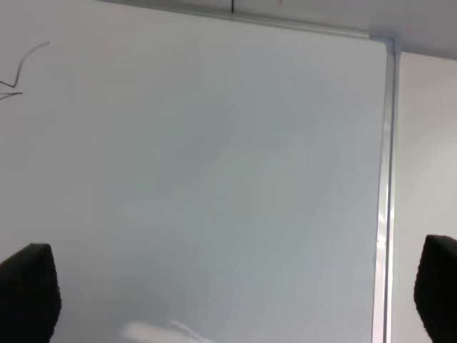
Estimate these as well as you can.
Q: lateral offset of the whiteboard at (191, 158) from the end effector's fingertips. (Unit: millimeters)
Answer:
left by 48mm
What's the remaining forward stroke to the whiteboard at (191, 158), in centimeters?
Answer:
about 40cm
